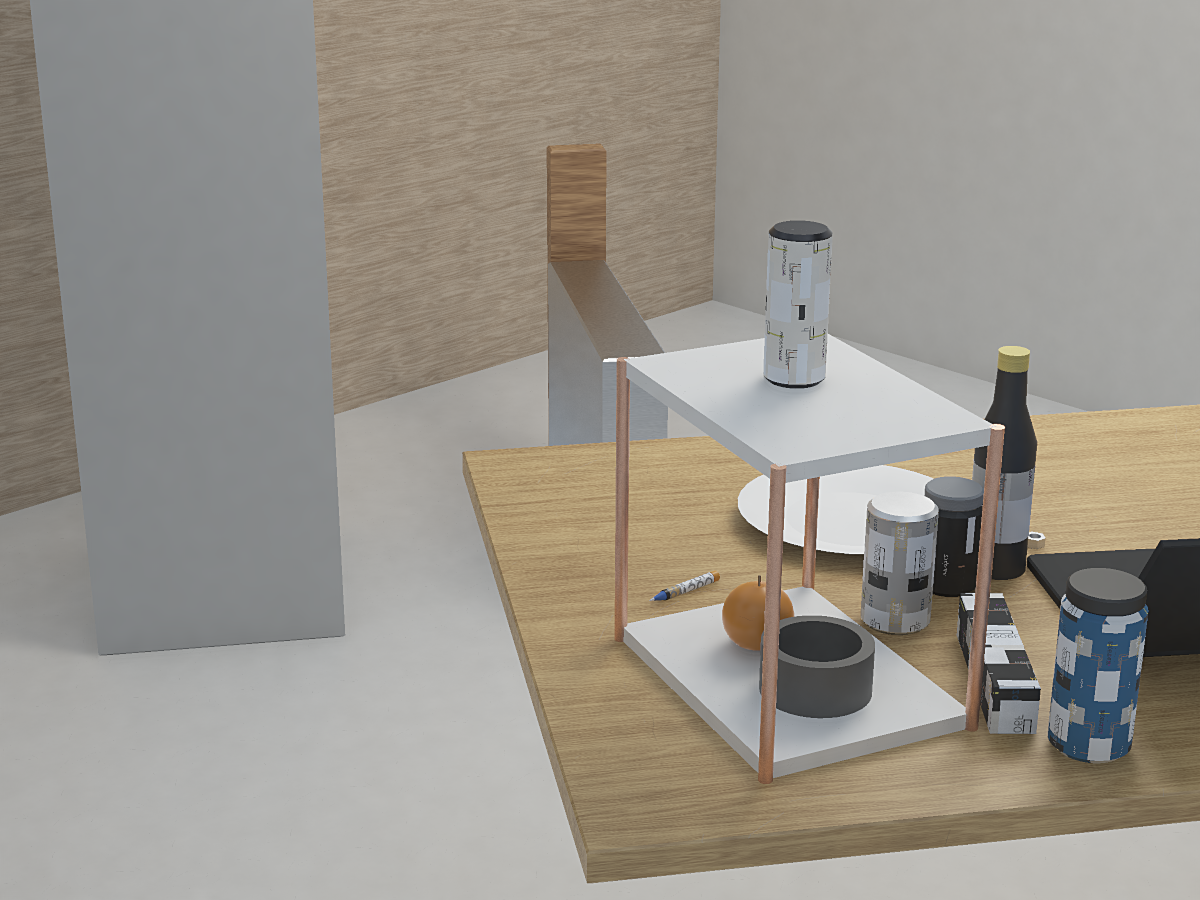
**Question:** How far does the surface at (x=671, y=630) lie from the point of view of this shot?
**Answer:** around 1.78 meters

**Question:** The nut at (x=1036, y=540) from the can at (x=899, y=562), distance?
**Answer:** around 0.27 meters

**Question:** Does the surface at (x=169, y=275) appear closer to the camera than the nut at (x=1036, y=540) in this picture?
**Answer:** nope

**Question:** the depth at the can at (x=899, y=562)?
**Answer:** around 1.77 meters

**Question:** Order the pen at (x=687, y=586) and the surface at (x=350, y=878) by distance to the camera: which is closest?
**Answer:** the pen at (x=687, y=586)

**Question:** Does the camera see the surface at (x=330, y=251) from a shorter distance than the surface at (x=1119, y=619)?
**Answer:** nope

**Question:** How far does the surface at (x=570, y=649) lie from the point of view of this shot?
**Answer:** around 1.77 meters

